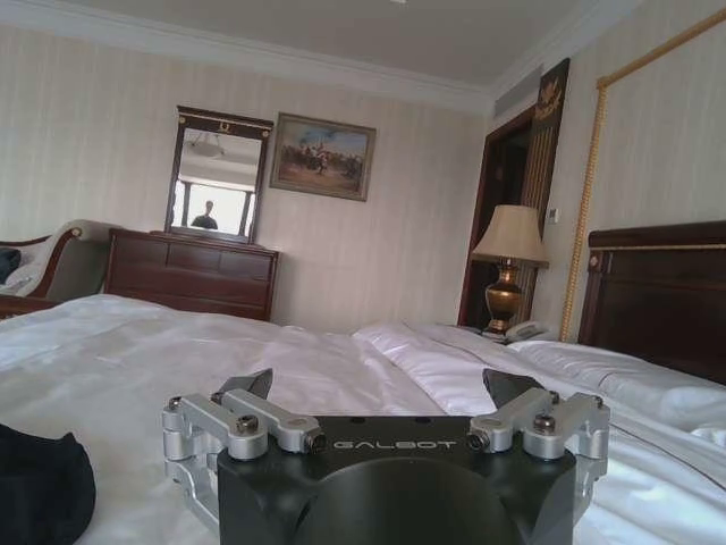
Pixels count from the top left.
Estimate depth: the spot at pixel (361,229). (in meters) Just the number.
=> 3.71
How far is the spot at pixel (201,51) from where the picture was taken? (in meters) Just the number.
=> 3.48
Checking: how far is the spot at pixel (306,196) from my camera right now? (in meters) Just the number.
=> 3.64
The spot at pixel (660,105) farther than the spot at pixel (33,308) by? (in meters) Just the number.
=> 0.29
What's the camera's distance to the spot at pixel (92,317)? (in meters) Just the number.
=> 1.28
How much distance lies between the spot at pixel (201,51) and the spot at pixel (361,229), point to point? (in meters) Just the number.
=> 1.89
What distance separates the spot at pixel (92,317) from the spot at pixel (33,308)? (in meters) Just the number.
=> 0.47
